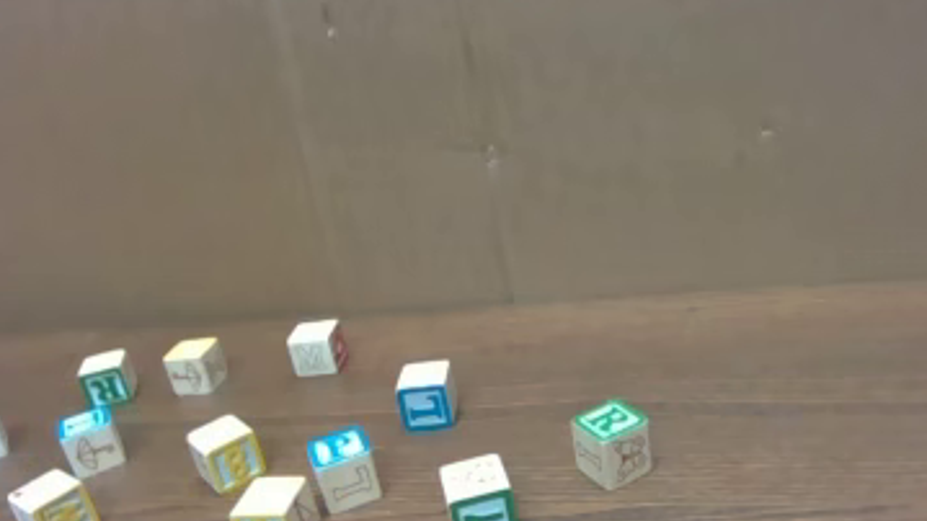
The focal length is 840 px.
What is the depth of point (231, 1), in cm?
60.3
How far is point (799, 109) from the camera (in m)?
0.547
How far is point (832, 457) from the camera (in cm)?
41.4
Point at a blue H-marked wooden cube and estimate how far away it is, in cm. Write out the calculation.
Pixel: (424, 390)
Endpoints: (422, 362), (431, 428)
Apparent size = sqrt((431 - 422)^2 + (428 - 362)^2) = 67 px
Real size: about 4.0 cm
Distance = focal length * real size / apparent size = 840 * 4.0 / 67 = 50.1 cm
